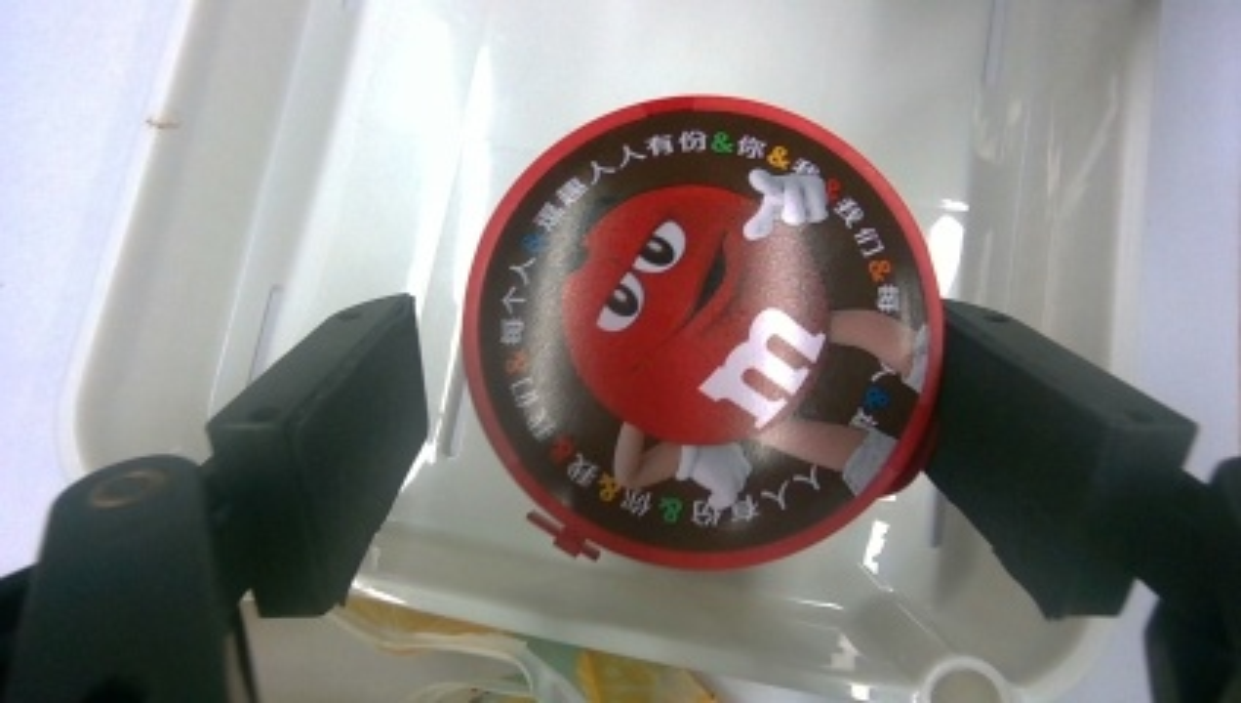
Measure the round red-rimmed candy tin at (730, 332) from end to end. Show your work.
Physical span ~ 6.1 cm
Opposite edges: (466, 332), (940, 332)
Span in the image = 940 - 466 = 474 px
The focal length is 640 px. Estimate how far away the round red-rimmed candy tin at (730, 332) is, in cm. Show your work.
Distance from the camera = focal length * physical span / span in the image = 640 * 6.1 / 474 = 8.2 cm
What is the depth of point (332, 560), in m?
0.074
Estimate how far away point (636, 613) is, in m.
0.132
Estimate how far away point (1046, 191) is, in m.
0.152
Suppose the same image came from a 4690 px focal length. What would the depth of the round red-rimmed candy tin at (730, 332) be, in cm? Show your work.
Distance from the camera = focal length * physical span / span in the image = 4690 * 6.1 / 474 = 60.4 cm
